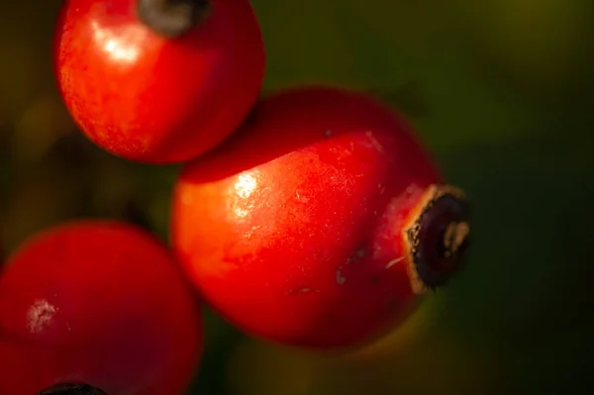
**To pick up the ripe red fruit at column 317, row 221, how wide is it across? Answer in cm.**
1.4cm

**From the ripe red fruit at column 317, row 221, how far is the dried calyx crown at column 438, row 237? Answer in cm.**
0.7cm

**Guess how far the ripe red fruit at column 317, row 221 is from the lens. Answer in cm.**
4.9cm

